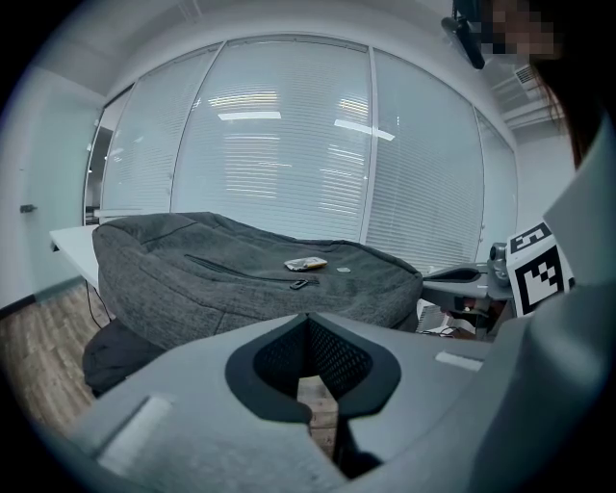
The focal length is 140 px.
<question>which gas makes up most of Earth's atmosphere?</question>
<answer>Nitrogen</answer>
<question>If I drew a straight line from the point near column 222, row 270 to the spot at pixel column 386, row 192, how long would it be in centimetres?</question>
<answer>81.9 cm</answer>
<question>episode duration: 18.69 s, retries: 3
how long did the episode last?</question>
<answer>The episode lasted 18.69 s.</answer>
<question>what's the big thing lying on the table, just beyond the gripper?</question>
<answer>It's a dark grey backpack.</answer>
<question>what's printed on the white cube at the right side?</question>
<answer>It has black and white square fiducial-style markers on its faces.</answer>
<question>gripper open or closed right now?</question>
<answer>It's open.</answer>
